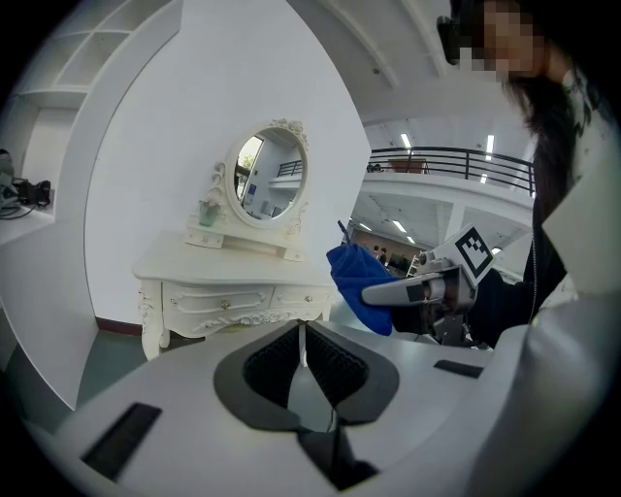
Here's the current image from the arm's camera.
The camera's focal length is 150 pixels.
### Check whether the distance from the camera to the spot at pixel 266,194 exceeds 100 centimeters.
Nope

### How much greater is the camera distance to the spot at pixel 220,155 than to the spot at pixel 260,365, in cm? Roughly is fine.
Estimated 57 centimeters.

### Would you say the spot at pixel 203,251 sits under 27 centimeters away from the camera?
Nope

### Depth estimate for the spot at pixel 264,129, please. [cm] Roughly is fine.
Around 67 centimeters.

### How far does the spot at pixel 262,160 lie from the point of view of this shot, in cm? Roughly is fine.
Somewhere near 78 centimeters.

### Tell me the distance from the camera to the spot at pixel 421,169. [cm] Roughly is fine.
Looks like 246 centimeters.

